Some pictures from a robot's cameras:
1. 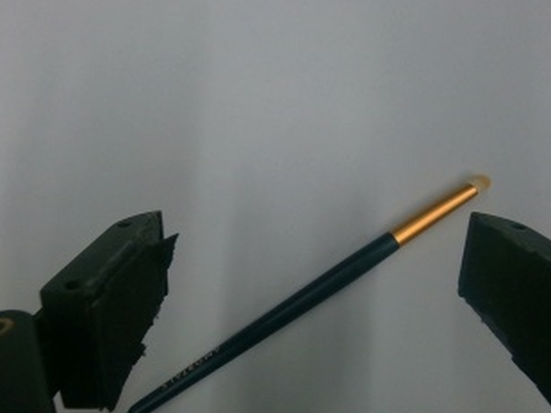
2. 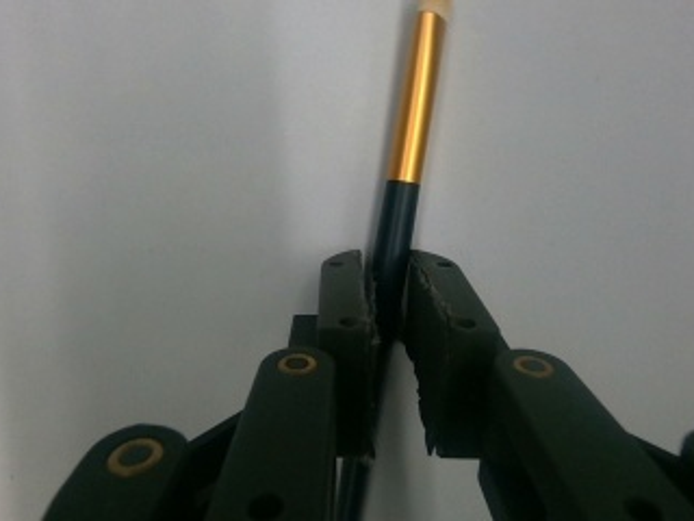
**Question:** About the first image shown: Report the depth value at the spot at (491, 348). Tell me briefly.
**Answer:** About 14.5 cm.

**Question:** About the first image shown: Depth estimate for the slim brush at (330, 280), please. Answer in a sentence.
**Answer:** It's roughly 14.0 cm from the lens.

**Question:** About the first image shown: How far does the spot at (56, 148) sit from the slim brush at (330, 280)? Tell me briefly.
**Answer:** Just about 11.6 cm.

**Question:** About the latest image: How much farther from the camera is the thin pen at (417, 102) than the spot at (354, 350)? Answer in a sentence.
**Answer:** Depth difference is 3.5 cm.

